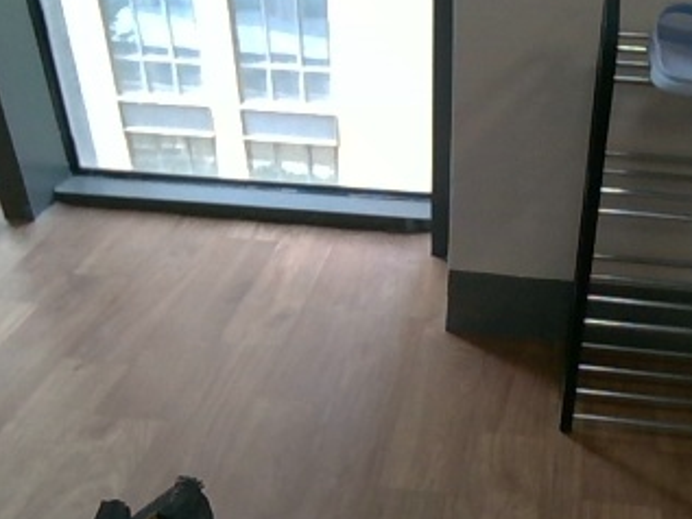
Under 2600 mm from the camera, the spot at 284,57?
yes

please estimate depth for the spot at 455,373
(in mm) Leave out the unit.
1183

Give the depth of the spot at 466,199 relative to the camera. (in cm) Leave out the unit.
124.8

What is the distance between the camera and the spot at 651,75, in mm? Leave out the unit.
903

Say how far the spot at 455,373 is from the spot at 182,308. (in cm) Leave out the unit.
44.8

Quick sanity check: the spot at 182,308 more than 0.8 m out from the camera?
yes

